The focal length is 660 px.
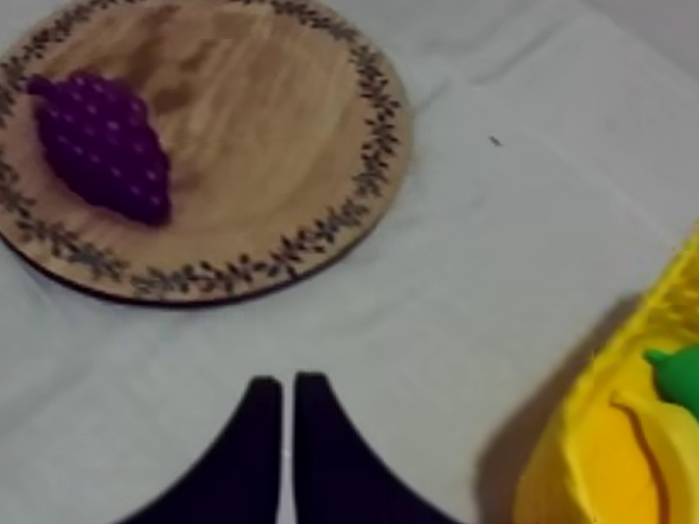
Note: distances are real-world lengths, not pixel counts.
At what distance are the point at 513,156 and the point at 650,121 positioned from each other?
0.158 meters

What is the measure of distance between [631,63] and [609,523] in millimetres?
412

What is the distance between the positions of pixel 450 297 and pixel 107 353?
195 mm

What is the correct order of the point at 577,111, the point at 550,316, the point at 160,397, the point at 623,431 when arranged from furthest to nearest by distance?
the point at 577,111, the point at 550,316, the point at 623,431, the point at 160,397

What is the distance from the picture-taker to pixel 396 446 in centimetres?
33.1

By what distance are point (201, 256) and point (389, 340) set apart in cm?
11.4

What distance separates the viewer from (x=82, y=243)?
1.151 feet

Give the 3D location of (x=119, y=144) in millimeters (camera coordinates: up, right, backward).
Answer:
(66, -129, -352)

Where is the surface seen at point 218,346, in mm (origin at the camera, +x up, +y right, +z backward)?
(-45, -69, -341)

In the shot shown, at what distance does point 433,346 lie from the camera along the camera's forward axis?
1.196ft

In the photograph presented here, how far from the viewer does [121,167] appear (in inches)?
13.88

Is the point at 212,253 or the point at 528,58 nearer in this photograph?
the point at 212,253

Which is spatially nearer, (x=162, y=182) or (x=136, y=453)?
(x=136, y=453)

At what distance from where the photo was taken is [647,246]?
1.428 ft

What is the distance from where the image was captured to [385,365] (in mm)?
354

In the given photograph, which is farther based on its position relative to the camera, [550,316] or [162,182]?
[550,316]

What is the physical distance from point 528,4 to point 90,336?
47.6cm

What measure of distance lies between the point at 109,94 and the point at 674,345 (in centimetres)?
38.2

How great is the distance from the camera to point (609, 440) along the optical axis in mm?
349

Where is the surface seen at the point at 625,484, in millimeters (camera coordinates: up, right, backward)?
(-127, 158, -339)

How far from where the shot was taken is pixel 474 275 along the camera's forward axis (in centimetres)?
39.4

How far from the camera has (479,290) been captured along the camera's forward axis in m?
0.389

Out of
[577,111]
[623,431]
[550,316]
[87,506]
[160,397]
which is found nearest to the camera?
[87,506]
